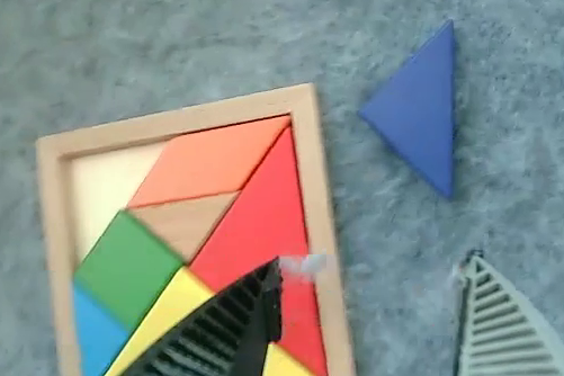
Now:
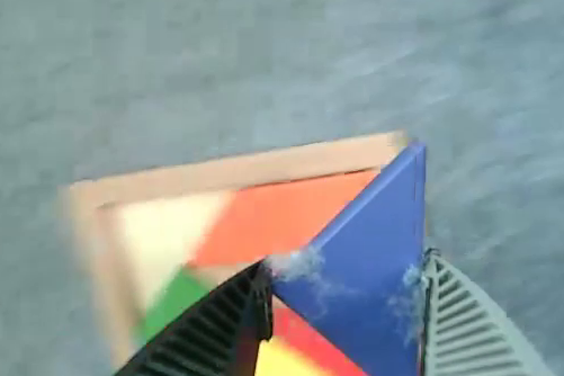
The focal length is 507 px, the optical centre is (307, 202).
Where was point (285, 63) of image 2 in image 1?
[220, 35]
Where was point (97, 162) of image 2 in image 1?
[63, 122]
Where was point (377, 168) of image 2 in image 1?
[290, 113]
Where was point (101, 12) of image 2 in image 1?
[80, 1]
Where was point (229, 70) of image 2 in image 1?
[175, 42]
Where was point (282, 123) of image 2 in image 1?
[216, 84]
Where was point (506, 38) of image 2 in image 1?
[396, 9]
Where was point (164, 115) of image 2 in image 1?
[122, 80]
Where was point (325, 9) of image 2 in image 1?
out of view
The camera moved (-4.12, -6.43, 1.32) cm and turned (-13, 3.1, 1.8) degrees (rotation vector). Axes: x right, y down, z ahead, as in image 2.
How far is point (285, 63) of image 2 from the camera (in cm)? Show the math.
Match in image 1: (220, 35)
Lens distortion: small
Corrected for the turn = (220, 35) rotated by (13, -3.1, -1.8) degrees = (172, -105)
Disparity in y = -105 - 63 = -168 px
Pixels from centre = -105 - 202 = -307 px
Depth = (focal length * move down - pixels from centre * move ahead) / disparity = (507 * (-6.43) - (-307) * 1.32) / (-168) = (-3260.01 - (-405.24)) / (-168) = -2854.77 / (-168) = 17.0 cm
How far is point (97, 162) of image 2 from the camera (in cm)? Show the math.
Match in image 1: (63, 122)
Lens distortion: small
Corrected for the turn = (63, 122) rotated by (13, -3.1, -1.8) degrees = (6, 2)
Disparity in y = 2 - 162 = -160 px
Pixels from centre = 2 - 202 = -200 px
Depth = (focal length * move down - pixels from centre * move ahead) / disparity = (507 * (-6.43) - (-200) * 1.32) / (-160) = (-3260.01 - (-264)) / (-160) = -2996.01 / (-160) = 18.7 cm
